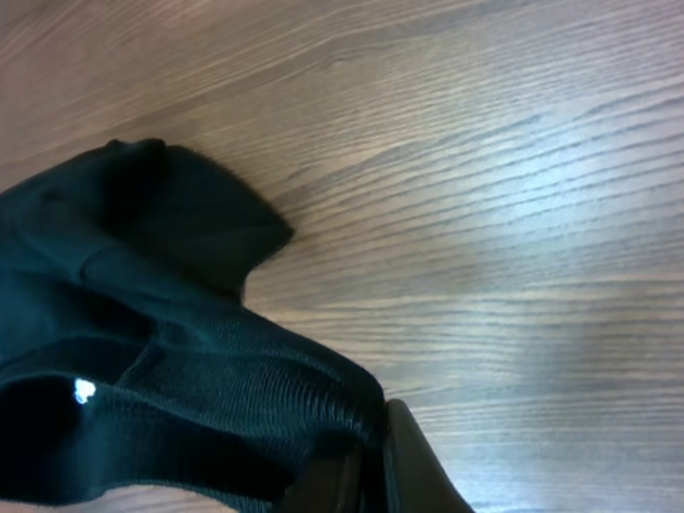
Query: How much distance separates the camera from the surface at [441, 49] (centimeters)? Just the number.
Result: 35.0
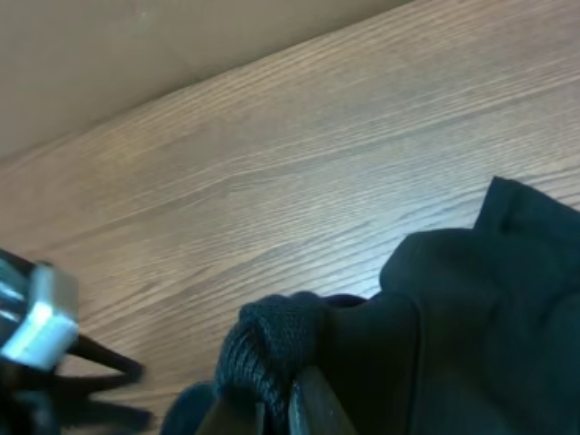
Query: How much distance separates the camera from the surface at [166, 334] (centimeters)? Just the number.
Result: 59.4
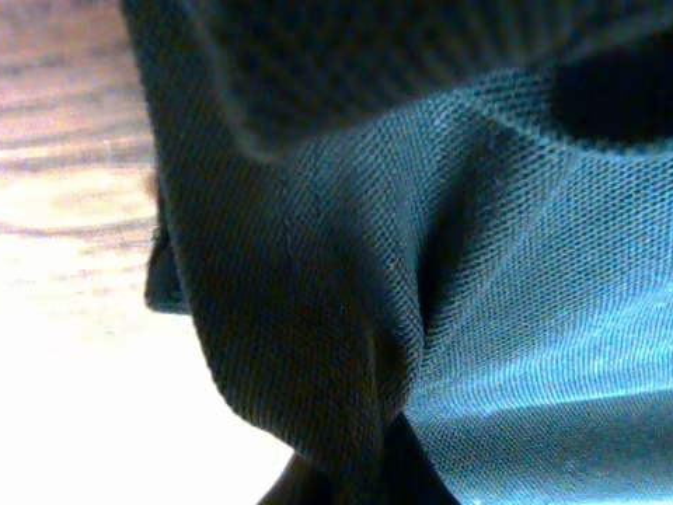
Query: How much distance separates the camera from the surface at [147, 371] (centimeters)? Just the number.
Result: 10.9
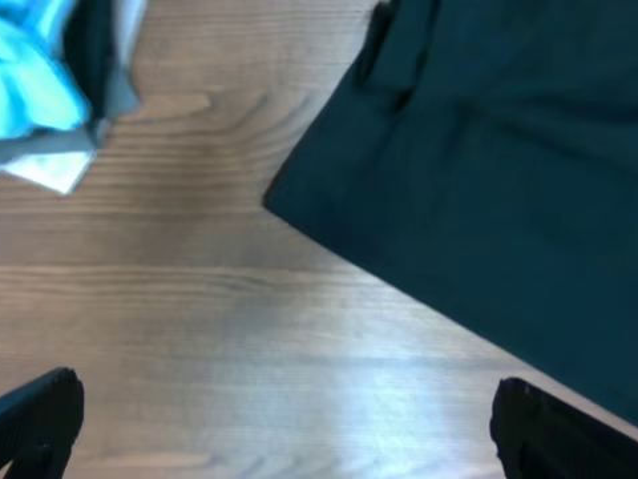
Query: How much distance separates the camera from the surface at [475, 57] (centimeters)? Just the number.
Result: 27.9
